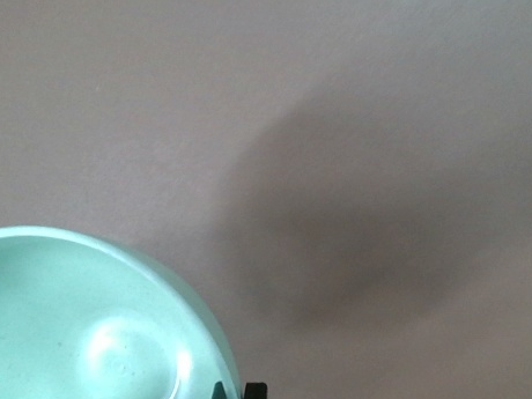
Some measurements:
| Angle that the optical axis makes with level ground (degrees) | 72° |
